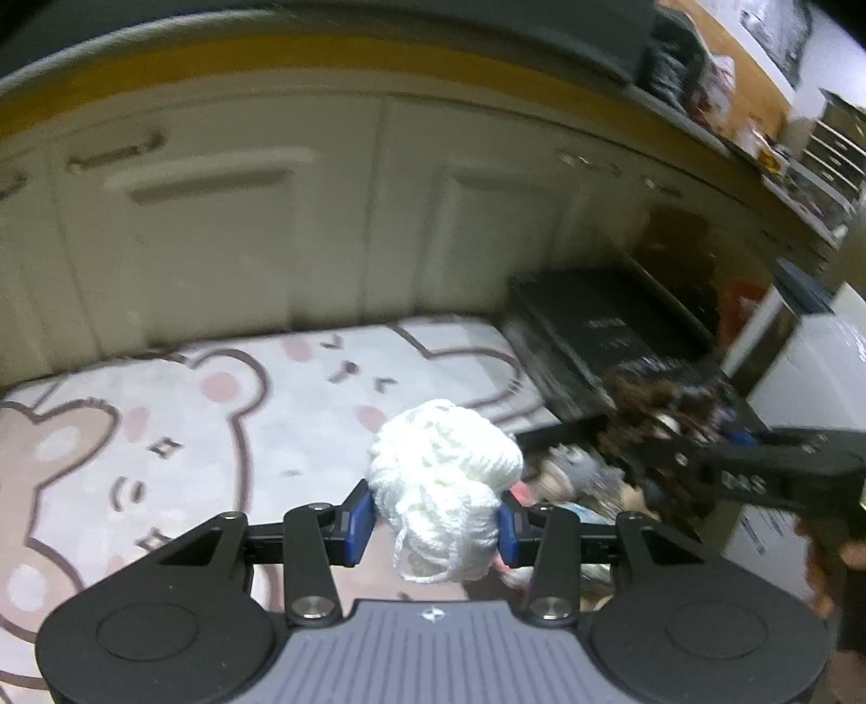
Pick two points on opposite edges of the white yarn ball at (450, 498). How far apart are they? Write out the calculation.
Physical size ~ 4.4 cm
Edges: (368, 471), (496, 513)
Size in pixels = sqrt((496 - 368)**2 + (513 - 471)**2) = 135 px
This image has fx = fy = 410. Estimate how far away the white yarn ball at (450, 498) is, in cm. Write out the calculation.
Depth = focal length * physical size / size in pixels = 410 * 4.4 / 135 = 13.4 cm
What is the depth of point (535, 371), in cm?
49.7
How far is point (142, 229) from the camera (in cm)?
30.6
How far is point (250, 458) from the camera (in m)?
0.349
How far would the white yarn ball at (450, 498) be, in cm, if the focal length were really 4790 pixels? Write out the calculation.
Depth = focal length * physical size / size in pixels = 4790 * 4.4 / 135 = 156.1 cm
